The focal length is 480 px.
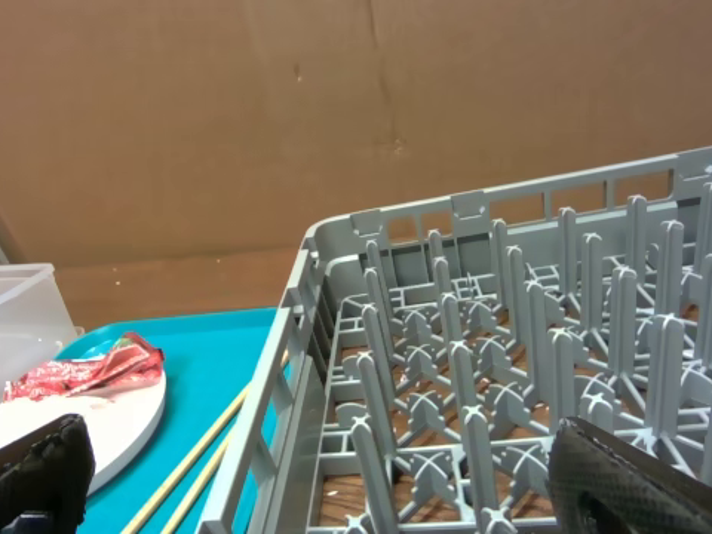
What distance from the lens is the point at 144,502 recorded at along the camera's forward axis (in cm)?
32.0

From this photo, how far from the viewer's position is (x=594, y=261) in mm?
355

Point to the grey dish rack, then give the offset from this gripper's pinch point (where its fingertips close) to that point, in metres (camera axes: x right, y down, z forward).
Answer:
[300,370], offset (-0.030, 0.035, 0.227)

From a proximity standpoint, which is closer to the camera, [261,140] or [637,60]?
[637,60]

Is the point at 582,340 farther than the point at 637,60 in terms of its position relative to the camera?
No

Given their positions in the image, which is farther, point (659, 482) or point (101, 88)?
point (101, 88)

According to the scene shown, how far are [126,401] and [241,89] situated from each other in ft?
1.318

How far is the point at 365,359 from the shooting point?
0.891 feet

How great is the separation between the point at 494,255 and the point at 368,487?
0.269m

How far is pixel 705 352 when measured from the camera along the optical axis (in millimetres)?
326

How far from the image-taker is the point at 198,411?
397 mm

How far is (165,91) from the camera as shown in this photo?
24.97 inches

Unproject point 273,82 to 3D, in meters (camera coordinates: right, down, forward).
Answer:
(-0.103, -0.230, 0.592)

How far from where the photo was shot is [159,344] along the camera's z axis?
1.678 feet

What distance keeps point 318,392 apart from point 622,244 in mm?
301

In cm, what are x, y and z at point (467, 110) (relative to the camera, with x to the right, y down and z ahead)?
(12.6, -17.7, 55.5)

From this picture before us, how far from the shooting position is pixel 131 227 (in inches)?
30.28

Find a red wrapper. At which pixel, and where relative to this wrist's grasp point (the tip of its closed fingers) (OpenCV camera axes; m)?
[86, 370], offset (-0.239, 0.060, 0.327)

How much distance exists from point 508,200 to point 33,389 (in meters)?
0.460

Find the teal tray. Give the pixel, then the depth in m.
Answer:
[205,341], 0.499 m
